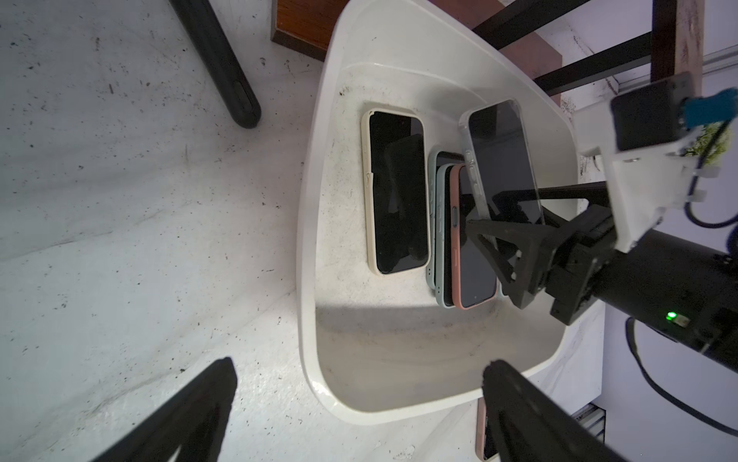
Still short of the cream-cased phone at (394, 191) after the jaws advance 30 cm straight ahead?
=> Nope.
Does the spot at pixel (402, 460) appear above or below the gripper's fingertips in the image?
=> Below.
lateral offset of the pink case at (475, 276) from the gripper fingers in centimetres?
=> 13.0 cm to the right.
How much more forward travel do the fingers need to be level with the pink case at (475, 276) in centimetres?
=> 18.3 cm.
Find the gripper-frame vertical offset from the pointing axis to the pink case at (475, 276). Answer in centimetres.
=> 9.5 cm down.
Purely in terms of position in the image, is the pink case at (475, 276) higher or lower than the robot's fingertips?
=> Higher.
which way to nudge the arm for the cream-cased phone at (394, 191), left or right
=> Right.
